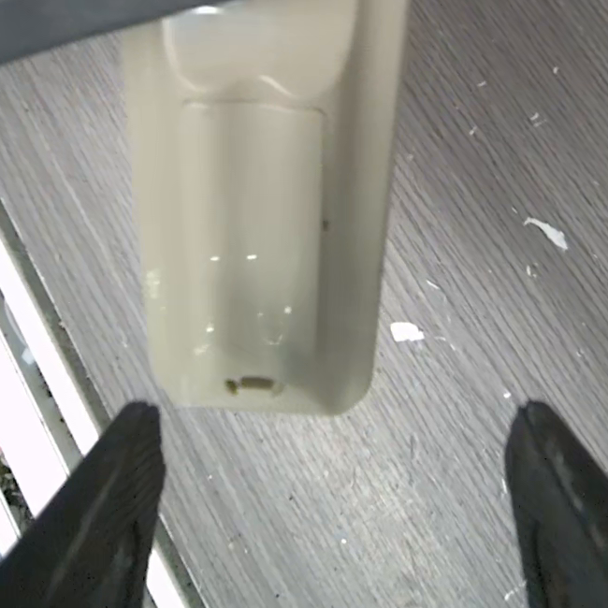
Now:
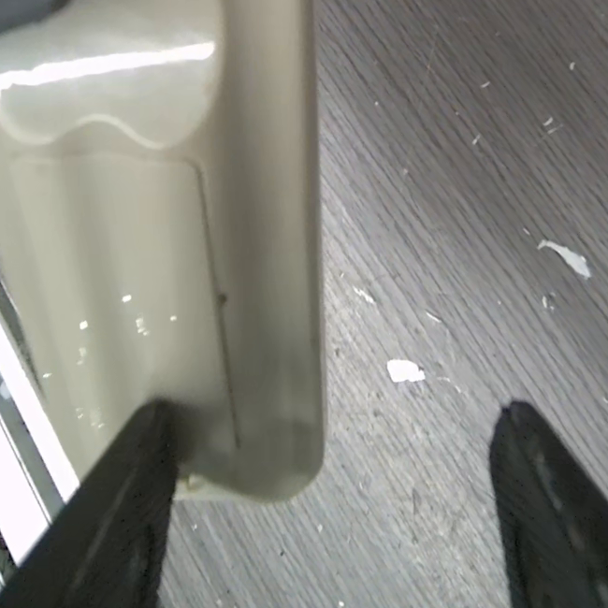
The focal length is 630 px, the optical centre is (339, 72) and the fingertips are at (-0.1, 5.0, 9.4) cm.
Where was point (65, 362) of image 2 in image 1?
[191, 274]
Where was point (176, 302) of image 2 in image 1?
[291, 226]
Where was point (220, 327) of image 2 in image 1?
[320, 248]
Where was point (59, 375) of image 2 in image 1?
[183, 286]
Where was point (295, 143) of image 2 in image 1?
[391, 103]
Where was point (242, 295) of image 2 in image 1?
[338, 224]
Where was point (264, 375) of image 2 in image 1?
[345, 292]
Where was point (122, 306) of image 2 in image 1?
[246, 228]
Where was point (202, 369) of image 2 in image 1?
[302, 283]
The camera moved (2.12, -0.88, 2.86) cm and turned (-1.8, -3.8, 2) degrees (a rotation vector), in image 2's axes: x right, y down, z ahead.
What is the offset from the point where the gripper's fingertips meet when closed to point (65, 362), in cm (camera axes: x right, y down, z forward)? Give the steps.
Match in image 1: (191, 274)
Lens distortion: small
Without the rotation = (191, 274) rotated by (1.8, 3.8, -2) degrees = (242, 254)
Shift in x = 242 - 65 = 177 px
Pixels from centre = 242 - 339 = -97 px
Depth = (focal length · move right - pixels from centre · move ahead) / shift = (630 · 2.12 - (-97) · 2.86) / 177 = (1335.6 - (-277.42)) / 177 = 1613.02 / 177 = 9.1 cm
Right of the camera ≈ -4.0 cm
Down from the camera ≈ 3.9 cm
From the fingertips = (right, down, depth) - fingertips = (-4.0, 3.9, 9.1) - (-0.1, 5.0, 9.4) = (-3.9, -1.1, -0.3) cm
Between the fingers? maybe
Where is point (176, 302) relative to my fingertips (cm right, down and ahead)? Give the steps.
Match in image 1: (291, 226)
Lens distortion: small
Without the rotation = (291, 226) rotated by (1.8, 3.8, -2) degrees = (338, 206)
Shift in x = 338 - 176 = 162 px
Pixels from centre = 338 - 339 = -1 px
Depth = (focal length · move right - pixels from centre · move ahead) / shift = (630 · 2.12 - (-1) · 2.86) / 162 = (1335.6 - (-2.86)) / 162 = 1338.46 / 162 = 8.3 cm
Right of the camera ≈ -2.1 cm
Down from the camera ≈ 2.8 cm
From the fingertips = (right, down, depth) - fingertips = (-2.1, 2.8, 8.3) - (-0.1, 5.0, 9.4) = (-2.0, -2.2, -1.1) cm
Between the fingers? no
